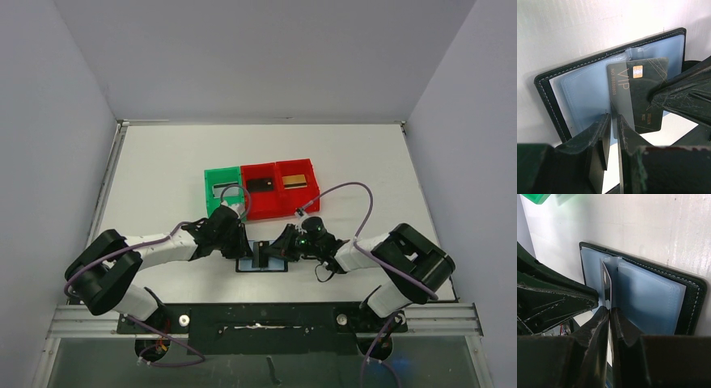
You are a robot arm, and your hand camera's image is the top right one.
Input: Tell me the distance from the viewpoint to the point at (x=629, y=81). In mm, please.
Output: Around 142mm.
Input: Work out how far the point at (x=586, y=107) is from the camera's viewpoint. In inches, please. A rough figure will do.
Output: Around 5in.
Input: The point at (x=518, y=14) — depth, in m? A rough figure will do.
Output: Around 0.09m.
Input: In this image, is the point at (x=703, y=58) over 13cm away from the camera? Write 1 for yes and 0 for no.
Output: 1
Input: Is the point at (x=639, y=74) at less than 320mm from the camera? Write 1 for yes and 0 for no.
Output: 1
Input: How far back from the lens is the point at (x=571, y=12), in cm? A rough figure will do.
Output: Around 11cm.
